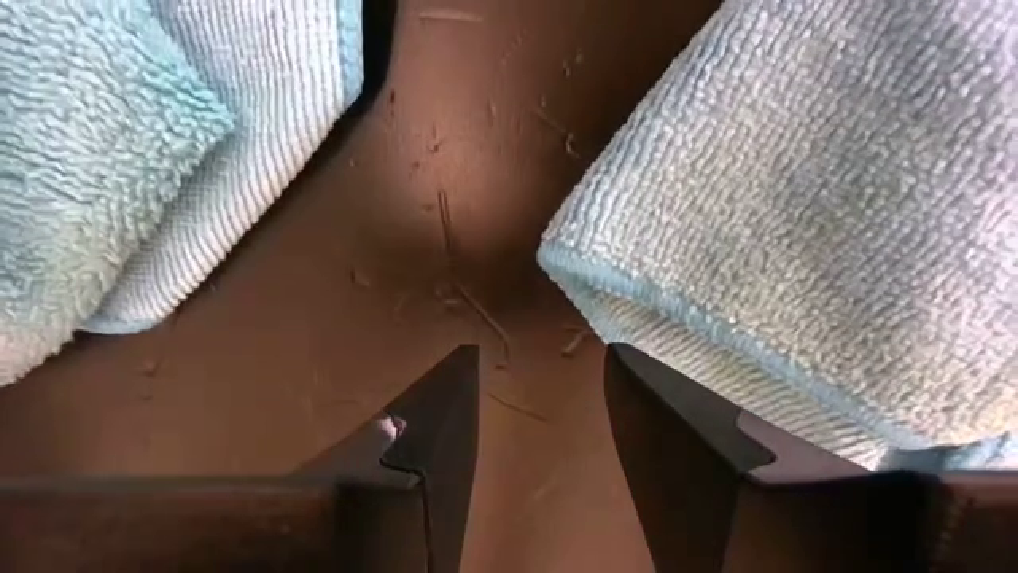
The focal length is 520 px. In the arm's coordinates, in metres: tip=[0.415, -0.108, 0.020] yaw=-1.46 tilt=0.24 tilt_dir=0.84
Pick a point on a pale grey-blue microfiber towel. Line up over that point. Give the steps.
Pale grey-blue microfiber towel: at (780, 245)
Going straight down, the gripper lands at: (555, 348)
Error right in the picture ≈ 0.044 m
Error up in the picture ≈ 0.027 m
Picture right, in the arm's axes = (cos(yaw), sin(yaw)) = (cos(-1.46), sin(-1.46)) = (0.111, -0.994)
Picture up, in the arm's axes = (-sin(yaw), cos(yaw)) = (0.994, 0.111)
Move = error right * picture right + error up * picture up = 0.044 * (0.111, -0.994) + 0.027 * (0.994, 0.111) = (0.032, -0.041) m
Goal = tip + move = (0.415, -0.108) + (0.032, -0.041) = (0.447, -0.149) m
Distance to move = sqrt(0.032^2 + (-0.041)^2) = 0.052 m
Already lined up (within 0.02 m)? 0.052 >= 0.02, so no
